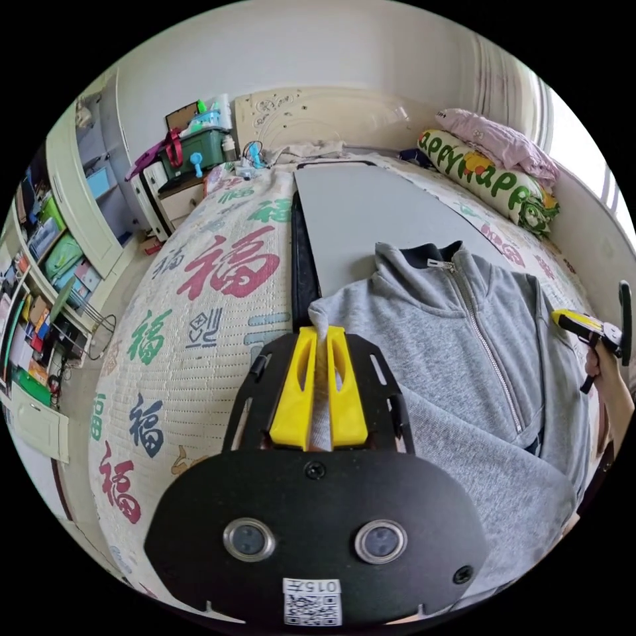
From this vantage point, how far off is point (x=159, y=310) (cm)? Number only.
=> 28.7
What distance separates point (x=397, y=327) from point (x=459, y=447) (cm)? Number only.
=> 16.0
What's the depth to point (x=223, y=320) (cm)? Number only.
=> 25.9
